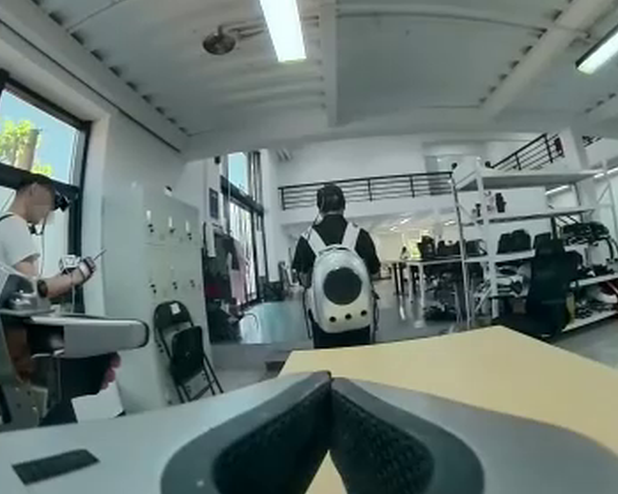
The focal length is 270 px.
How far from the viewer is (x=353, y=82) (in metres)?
2.359

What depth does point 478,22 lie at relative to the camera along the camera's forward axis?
1463 mm

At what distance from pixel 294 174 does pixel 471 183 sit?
3.620 m

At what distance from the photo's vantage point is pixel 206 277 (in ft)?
10.652

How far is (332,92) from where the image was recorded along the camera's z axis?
2.293 metres

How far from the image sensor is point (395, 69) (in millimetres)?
2151

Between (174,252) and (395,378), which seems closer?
(395,378)

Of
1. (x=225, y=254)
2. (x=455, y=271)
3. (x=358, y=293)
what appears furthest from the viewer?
(x=455, y=271)

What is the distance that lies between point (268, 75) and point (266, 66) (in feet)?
0.433

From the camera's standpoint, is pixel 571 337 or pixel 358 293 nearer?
pixel 358 293

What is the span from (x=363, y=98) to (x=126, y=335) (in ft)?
9.977

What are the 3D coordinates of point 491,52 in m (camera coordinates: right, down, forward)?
(1.599, -1.779, 1.769)

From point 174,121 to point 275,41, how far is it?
6.277ft

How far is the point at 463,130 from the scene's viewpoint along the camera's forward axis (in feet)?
9.180

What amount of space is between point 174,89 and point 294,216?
3.231 meters

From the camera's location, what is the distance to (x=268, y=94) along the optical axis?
2.496 metres

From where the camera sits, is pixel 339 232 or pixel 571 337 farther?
pixel 571 337

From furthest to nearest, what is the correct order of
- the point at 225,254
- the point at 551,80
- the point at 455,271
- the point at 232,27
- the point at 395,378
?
the point at 455,271 > the point at 225,254 > the point at 551,80 > the point at 232,27 > the point at 395,378

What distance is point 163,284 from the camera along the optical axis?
2.020 meters

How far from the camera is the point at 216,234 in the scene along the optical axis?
3.557 metres

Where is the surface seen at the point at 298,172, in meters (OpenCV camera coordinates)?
(-0.231, -1.521, 5.389)

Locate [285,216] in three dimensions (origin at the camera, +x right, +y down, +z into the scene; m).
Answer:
(-0.450, -0.581, 5.173)

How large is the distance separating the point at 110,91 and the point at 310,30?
172.7 centimetres
